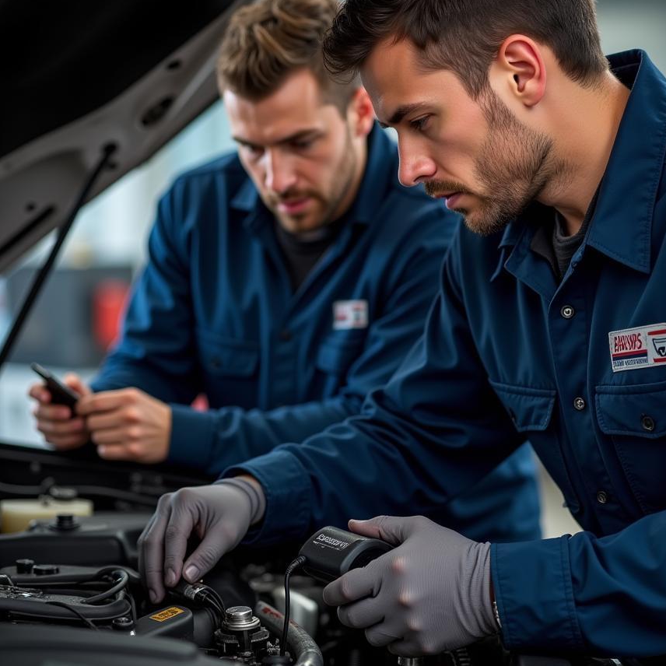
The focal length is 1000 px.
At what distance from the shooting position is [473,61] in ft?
3.57

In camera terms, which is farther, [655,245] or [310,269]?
[310,269]

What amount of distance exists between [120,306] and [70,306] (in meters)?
0.29

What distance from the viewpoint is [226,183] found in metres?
1.95

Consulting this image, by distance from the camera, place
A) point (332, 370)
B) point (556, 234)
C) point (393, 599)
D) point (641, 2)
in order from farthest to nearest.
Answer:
point (641, 2)
point (332, 370)
point (556, 234)
point (393, 599)

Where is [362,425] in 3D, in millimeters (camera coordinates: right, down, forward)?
(42, 130, 1402)

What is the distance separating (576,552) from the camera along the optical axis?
962 millimetres

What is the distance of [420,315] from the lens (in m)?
1.68

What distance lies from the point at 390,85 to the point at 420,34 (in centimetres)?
6

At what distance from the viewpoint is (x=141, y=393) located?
1.67 m

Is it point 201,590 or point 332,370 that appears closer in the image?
point 201,590

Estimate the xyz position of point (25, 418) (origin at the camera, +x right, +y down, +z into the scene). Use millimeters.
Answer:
(-1743, 487, 5665)

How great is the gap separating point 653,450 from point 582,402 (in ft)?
0.32

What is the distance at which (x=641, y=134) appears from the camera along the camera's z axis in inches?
43.9

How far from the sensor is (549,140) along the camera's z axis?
1.13 m

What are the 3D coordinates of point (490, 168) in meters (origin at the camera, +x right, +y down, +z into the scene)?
(0.18, -0.18, 1.12)

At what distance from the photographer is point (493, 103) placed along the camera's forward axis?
110 cm

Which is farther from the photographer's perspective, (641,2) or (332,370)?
(641,2)

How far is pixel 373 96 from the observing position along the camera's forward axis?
45.6 inches

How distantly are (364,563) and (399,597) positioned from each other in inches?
2.8

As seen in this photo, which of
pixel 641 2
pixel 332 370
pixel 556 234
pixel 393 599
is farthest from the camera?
pixel 641 2

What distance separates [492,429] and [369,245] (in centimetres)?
50

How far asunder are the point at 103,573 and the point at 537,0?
80 centimetres
